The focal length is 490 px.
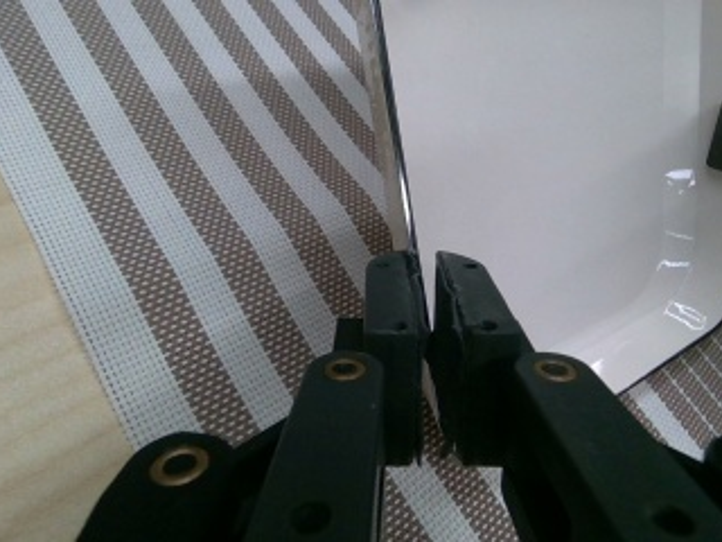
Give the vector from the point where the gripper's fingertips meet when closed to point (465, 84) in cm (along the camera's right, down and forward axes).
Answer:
(1.1, -5.2, 0.7)

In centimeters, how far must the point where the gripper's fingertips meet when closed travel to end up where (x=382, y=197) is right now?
6.8

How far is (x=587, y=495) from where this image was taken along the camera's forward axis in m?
0.049

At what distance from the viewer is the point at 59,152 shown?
141 mm

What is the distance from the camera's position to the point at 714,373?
185 mm

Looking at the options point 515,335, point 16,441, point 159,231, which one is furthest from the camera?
point 159,231

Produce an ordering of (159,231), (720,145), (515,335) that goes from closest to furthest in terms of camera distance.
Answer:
1. (515,335)
2. (159,231)
3. (720,145)

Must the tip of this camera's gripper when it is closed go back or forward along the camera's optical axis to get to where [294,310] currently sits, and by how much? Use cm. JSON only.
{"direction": "forward", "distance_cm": 2.8}

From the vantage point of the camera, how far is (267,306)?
0.138 m

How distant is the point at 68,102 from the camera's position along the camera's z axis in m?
0.150

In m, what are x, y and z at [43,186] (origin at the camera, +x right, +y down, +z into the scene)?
(-0.086, -0.023, 0.134)

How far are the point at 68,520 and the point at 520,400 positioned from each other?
95 millimetres

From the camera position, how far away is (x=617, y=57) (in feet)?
0.492

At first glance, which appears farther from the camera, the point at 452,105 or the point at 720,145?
the point at 720,145

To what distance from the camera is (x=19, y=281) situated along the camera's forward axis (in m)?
0.121

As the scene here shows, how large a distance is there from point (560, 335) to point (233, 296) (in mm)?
110

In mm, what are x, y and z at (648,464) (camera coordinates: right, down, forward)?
(31, 21, 52)

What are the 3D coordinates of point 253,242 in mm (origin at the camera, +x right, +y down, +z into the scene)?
(-32, -8, 146)

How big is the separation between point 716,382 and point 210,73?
22.3 cm

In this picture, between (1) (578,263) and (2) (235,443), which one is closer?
(2) (235,443)

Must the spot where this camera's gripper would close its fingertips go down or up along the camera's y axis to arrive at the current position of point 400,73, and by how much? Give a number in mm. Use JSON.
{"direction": "up", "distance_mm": 52}

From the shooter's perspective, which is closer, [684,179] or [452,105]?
[452,105]

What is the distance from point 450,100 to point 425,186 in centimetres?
2.2

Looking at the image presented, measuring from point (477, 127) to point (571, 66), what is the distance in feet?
0.144

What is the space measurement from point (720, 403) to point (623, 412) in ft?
0.524

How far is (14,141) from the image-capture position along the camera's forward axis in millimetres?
138

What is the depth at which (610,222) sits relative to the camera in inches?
6.61
